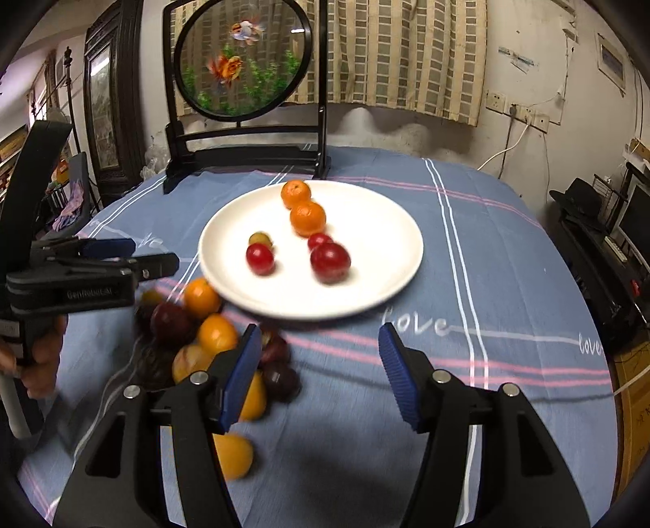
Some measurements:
Next, the distance between the white plate at (377, 227) and the blue tablecloth at (507, 264).
184 mm
For this image, determine the depth of the black-framed round goldfish screen at (243, 61).
329 mm
The black-framed round goldfish screen at (243, 61) from the surface at (317, 218), distance?
353 mm
What distance separates the blue tablecloth at (507, 264) from the camera?
259 mm
What's the camera depth reading for the surface at (342, 111)?
919 mm
Camera distance of the white plate at (377, 227)?
316 mm
Is it the surface at (488, 202) or the surface at (473, 333) that's farther from the camera?
the surface at (488, 202)
